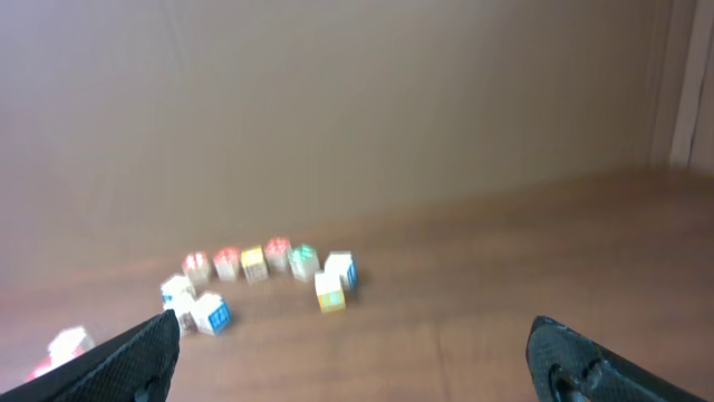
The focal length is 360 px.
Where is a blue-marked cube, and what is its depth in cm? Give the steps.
Position in the image: (338, 262)
Edge pixels: (325, 270), (355, 270)
Size in pixels = 355 - 325 = 30 px
True size ~ 3.9 cm
Depth = focal length * true size / size in pixels = 360 * 3.9 / 30 = 46.8 cm
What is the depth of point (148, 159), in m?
0.60
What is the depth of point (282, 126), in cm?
58.3
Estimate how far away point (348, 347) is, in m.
0.37
